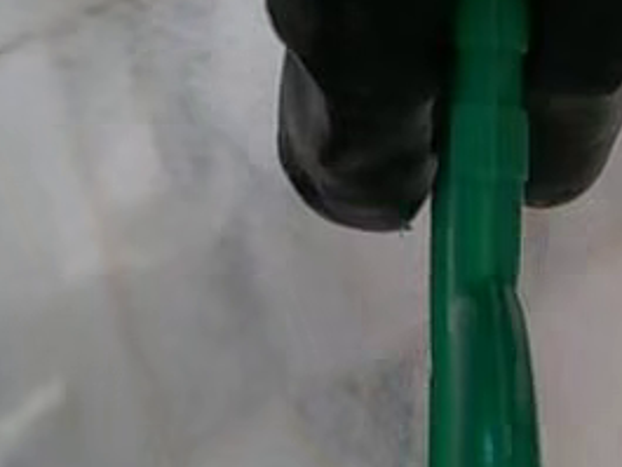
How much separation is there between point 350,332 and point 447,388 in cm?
55.3

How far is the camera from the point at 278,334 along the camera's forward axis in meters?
0.625

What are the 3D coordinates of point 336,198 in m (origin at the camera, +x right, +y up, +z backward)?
(0.003, 0.004, -0.097)

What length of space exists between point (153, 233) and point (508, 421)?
1.885 ft

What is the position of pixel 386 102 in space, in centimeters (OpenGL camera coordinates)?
(0.6, 1.0, -7.3)

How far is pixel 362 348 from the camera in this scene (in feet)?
2.030

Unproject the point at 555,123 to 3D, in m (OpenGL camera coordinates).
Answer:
(0.021, 0.009, -0.077)

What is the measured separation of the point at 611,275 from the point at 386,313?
5.95 inches

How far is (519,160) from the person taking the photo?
2.66 inches

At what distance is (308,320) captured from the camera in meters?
0.622

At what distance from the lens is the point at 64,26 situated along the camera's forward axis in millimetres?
625

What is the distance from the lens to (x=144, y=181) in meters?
0.627

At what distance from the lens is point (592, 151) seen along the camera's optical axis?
87 mm

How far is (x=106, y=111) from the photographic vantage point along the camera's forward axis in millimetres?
626

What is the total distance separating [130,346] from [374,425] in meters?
0.170

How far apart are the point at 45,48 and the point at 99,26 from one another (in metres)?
0.037

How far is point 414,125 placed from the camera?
7.6 centimetres
